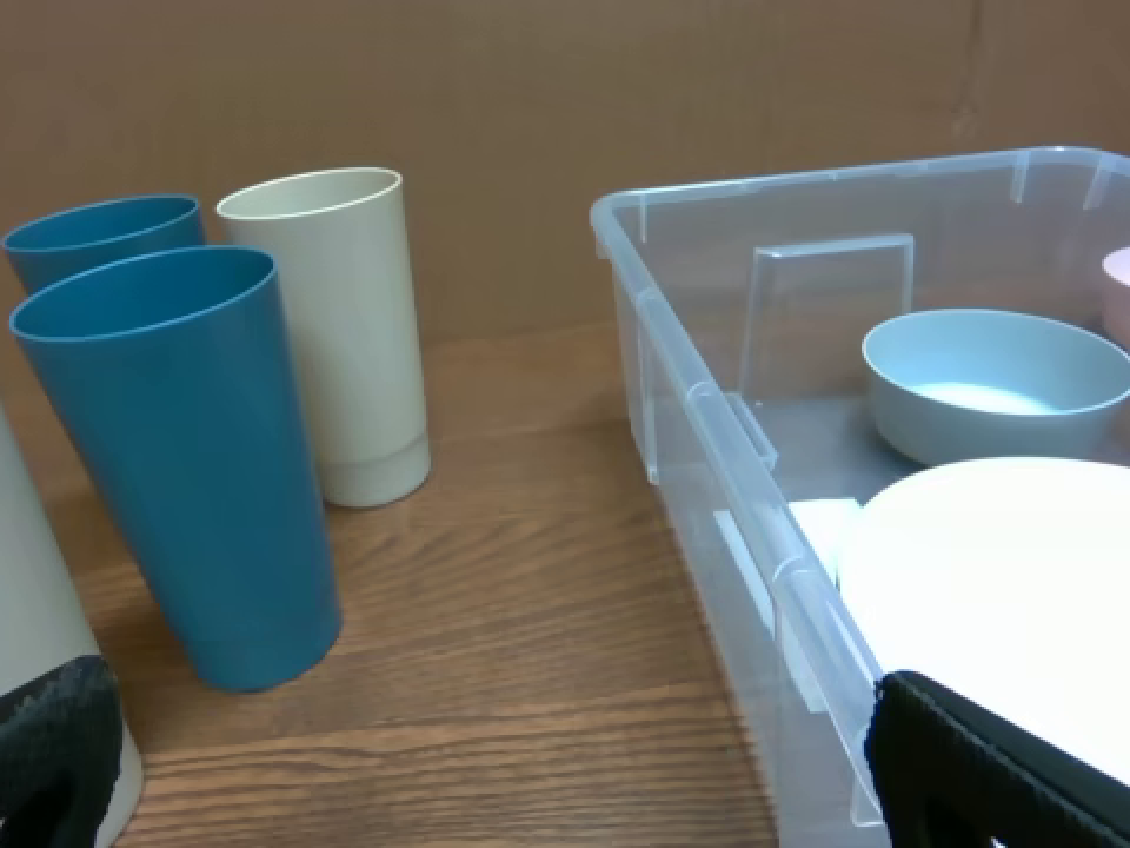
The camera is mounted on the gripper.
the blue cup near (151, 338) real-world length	0.178 metres.
